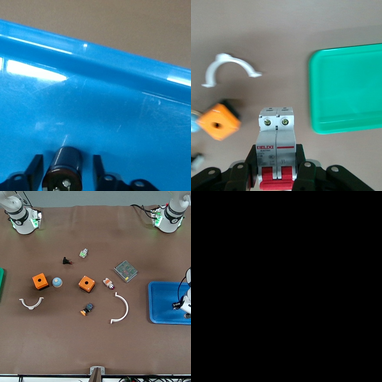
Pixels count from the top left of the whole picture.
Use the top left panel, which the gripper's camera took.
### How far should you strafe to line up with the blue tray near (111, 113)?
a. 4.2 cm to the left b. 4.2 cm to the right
b

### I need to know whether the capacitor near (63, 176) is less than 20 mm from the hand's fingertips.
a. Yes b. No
b

